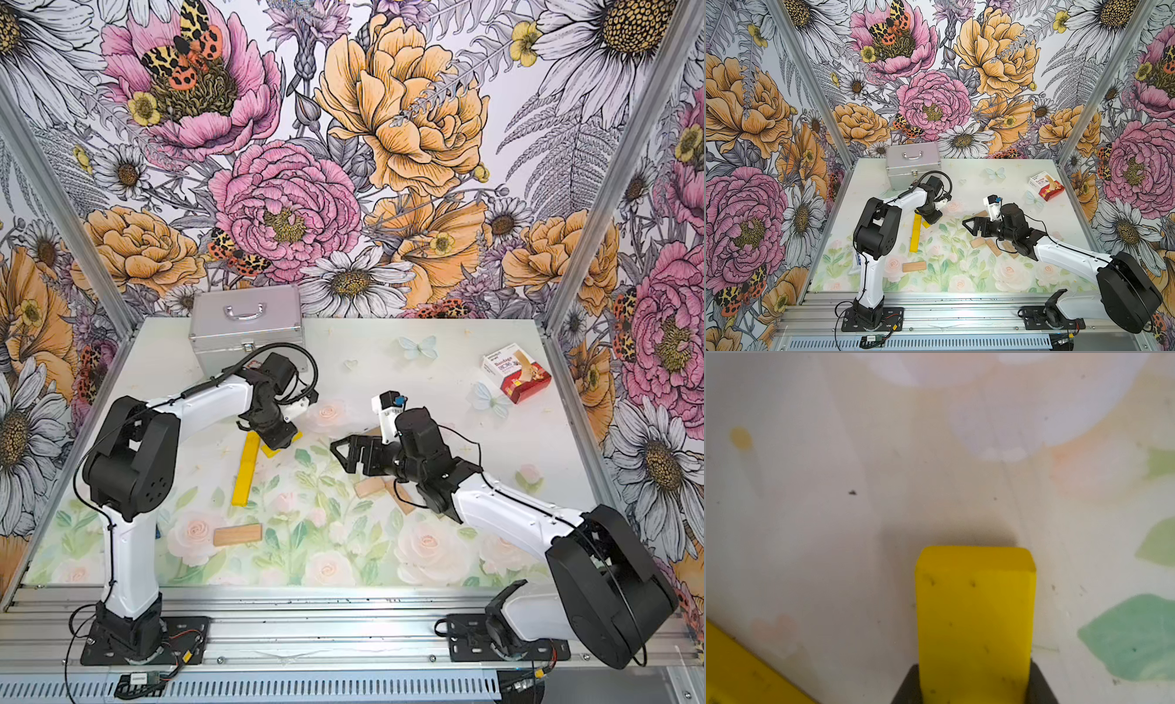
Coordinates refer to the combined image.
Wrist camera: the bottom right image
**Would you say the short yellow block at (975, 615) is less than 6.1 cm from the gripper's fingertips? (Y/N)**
Y

